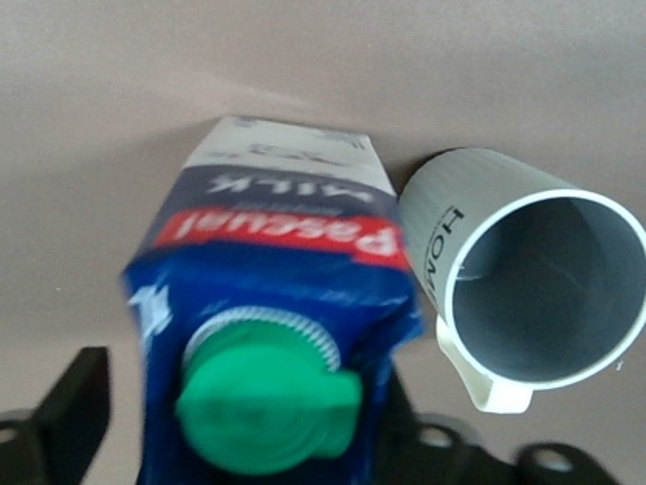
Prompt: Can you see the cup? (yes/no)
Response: yes

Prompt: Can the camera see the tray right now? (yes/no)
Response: no

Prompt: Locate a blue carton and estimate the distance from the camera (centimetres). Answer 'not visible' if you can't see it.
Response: (276, 242), 14 cm

